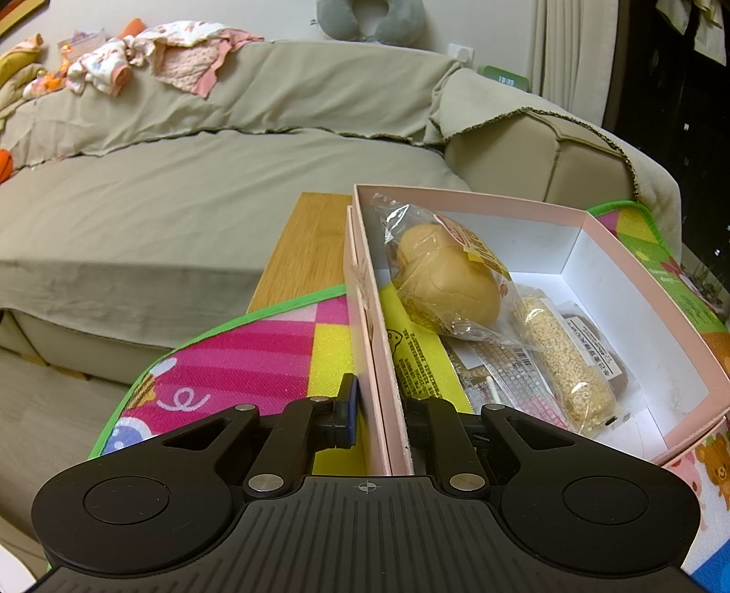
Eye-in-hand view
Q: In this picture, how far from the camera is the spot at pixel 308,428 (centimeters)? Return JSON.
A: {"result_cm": 8.5}
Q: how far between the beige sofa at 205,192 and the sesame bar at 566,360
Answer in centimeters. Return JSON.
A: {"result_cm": 54.8}
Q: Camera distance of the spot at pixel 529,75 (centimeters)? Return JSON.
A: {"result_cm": 73.9}
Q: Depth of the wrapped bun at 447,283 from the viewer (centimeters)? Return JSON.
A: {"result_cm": 16.0}
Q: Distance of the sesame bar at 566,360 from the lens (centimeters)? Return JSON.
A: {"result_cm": 17.1}
